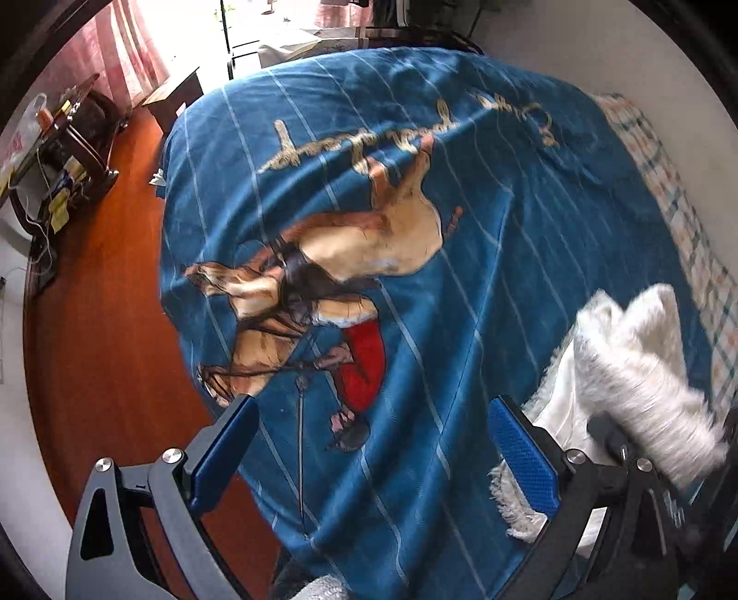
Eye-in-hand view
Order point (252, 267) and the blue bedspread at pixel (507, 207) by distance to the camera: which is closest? point (252, 267)
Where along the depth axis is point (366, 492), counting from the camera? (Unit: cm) 19.9 cm
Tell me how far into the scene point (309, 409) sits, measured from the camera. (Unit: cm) 21.6 cm
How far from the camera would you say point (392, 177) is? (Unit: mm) 264 mm
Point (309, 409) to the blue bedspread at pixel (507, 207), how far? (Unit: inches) 11.8 in
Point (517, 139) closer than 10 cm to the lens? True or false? false
